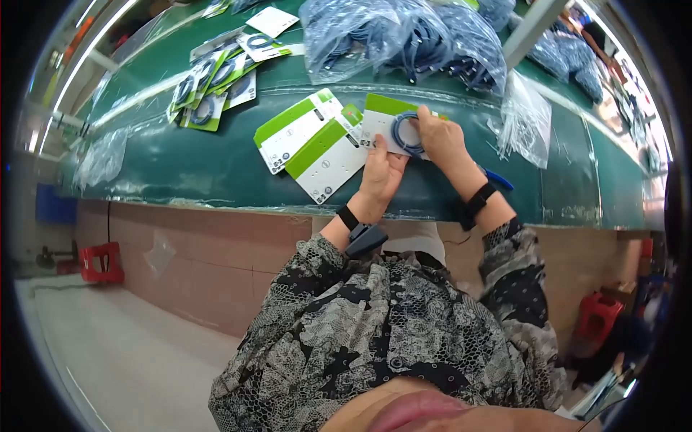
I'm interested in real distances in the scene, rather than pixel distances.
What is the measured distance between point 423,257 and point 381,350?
0.341 m

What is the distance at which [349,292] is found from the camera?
287mm

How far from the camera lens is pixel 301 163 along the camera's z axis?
1.339 ft

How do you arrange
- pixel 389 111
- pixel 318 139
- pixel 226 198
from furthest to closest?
pixel 226 198, pixel 318 139, pixel 389 111

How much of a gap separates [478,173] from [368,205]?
0.653 feet

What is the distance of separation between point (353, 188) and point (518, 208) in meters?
0.384

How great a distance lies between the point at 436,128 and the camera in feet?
1.086

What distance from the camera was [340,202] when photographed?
43.0 cm

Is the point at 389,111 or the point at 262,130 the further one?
the point at 262,130

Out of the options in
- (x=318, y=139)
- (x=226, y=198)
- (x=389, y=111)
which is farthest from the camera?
(x=226, y=198)

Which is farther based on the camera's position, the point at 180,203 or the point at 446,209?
the point at 180,203

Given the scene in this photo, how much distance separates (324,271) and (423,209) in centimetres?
21.9

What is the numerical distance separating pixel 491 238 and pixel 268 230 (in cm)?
106.2

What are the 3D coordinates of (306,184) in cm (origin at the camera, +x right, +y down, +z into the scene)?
(-7.3, -5.1, 41.9)

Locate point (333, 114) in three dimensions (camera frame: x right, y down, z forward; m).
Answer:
(-0.021, -0.193, 0.410)

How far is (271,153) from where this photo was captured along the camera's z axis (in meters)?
0.418

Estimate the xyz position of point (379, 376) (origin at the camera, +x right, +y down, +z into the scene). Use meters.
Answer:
(0.033, 0.154, 0.161)

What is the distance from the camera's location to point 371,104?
1.162 feet

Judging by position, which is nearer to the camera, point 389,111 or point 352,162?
point 389,111

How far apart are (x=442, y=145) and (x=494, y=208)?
0.137m

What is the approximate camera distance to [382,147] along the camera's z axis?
0.373 m

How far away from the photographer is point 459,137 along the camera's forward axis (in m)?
0.329

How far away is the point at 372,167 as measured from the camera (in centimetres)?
37.2
